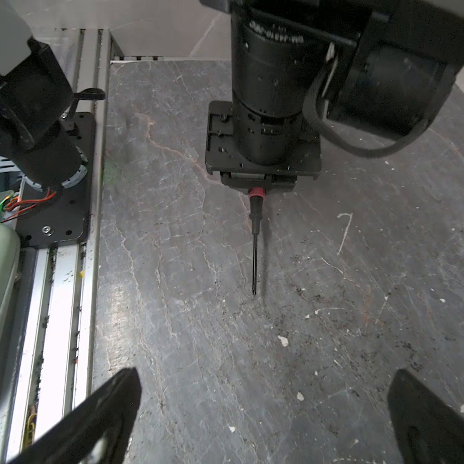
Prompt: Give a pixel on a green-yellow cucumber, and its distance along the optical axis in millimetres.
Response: There isn't a green-yellow cucumber in this view.

Prompt: In the approach direction, what's the distance between the fingertips and the screwdriver?
Response: The forward offset of the screwdriver from the gripper's fingertips along the gripper's axis is 208 mm.

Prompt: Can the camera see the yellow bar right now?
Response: nope

